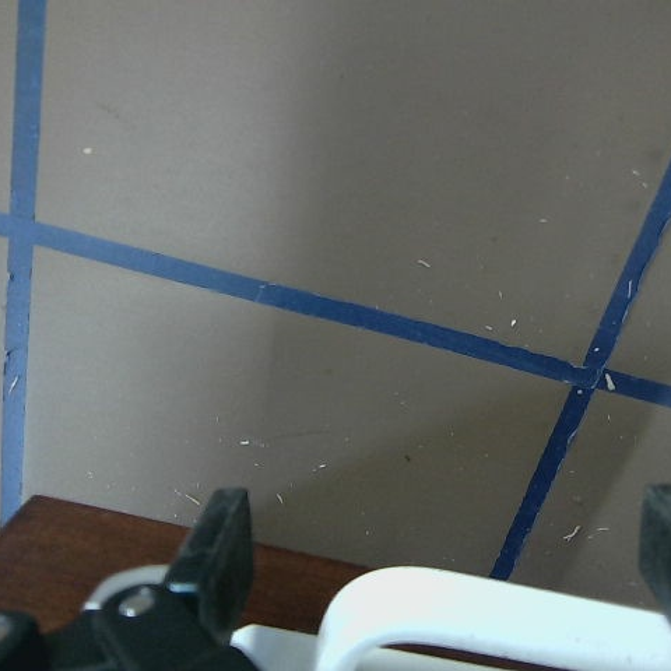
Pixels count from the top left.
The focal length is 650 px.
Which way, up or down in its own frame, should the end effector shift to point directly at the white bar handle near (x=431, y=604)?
Down

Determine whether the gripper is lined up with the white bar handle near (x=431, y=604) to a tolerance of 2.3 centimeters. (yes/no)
No

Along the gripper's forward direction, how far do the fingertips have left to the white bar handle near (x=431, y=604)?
1.1 centimeters

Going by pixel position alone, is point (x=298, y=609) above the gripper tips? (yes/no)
No

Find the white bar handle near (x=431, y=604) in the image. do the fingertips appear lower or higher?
Higher

